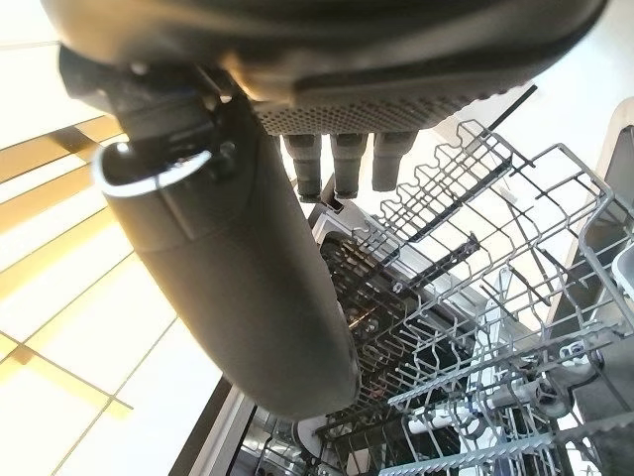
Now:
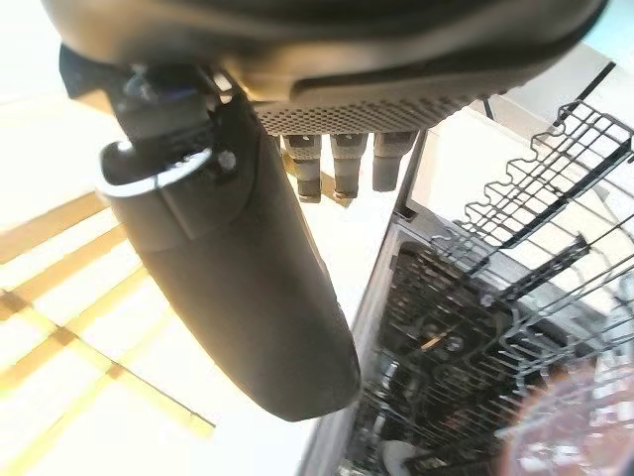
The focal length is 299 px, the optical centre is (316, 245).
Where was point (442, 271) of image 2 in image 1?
[361, 259]
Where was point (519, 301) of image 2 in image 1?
[424, 289]
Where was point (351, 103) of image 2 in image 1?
on the gripper
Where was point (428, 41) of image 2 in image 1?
on the gripper
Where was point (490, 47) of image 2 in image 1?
on the gripper
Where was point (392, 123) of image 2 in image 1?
on the gripper
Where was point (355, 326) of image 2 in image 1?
hidden
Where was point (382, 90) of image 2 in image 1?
on the gripper
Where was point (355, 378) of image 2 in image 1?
on the gripper
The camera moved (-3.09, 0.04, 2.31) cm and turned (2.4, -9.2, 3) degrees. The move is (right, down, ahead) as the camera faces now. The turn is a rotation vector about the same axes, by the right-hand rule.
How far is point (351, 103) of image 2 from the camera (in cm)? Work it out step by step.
Same point in image 1: it moves with the camera, so can't triangulate
Depth ≈ 6.3 cm
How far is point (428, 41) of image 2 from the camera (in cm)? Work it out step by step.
Same point in image 1: it moves with the camera, so can't triangulate
Depth ≈ 4.7 cm
